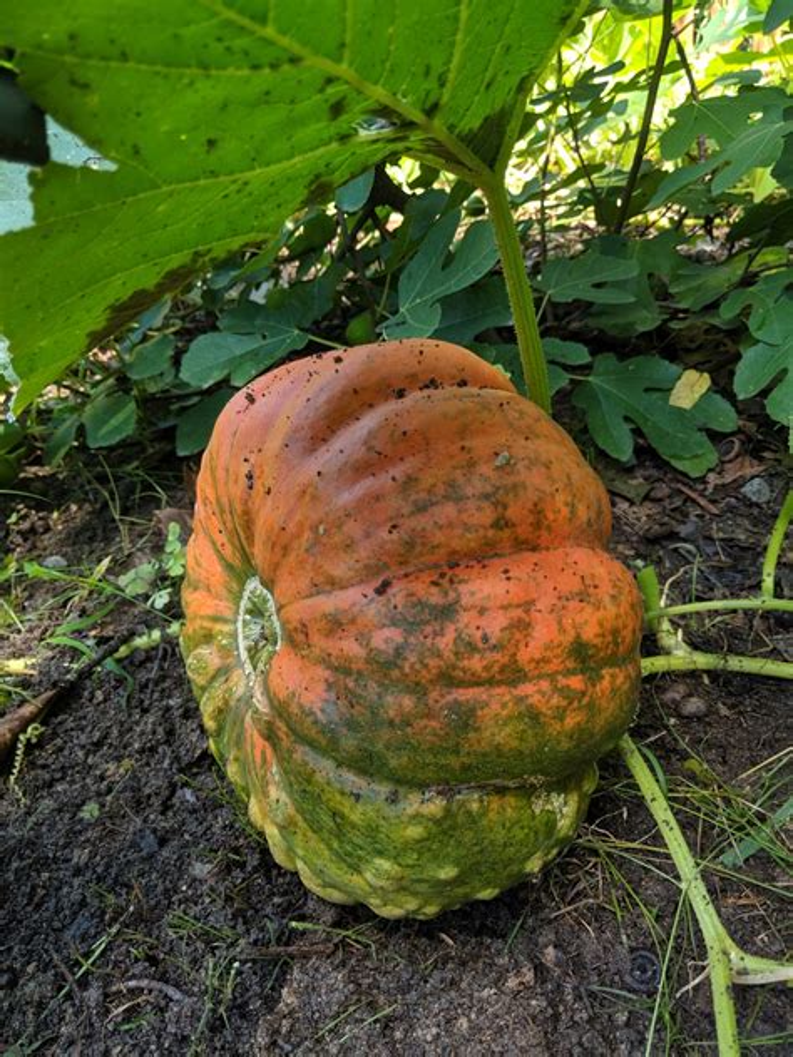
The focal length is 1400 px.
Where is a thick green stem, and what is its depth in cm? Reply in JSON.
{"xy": [519, 293], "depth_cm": 87.0}
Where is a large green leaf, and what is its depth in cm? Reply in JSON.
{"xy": [649, 412], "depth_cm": 115.2}
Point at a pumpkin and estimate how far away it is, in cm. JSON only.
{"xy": [404, 626], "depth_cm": 77.0}
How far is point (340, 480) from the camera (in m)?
0.804
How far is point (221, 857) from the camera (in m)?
0.941
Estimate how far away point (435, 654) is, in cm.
76.4
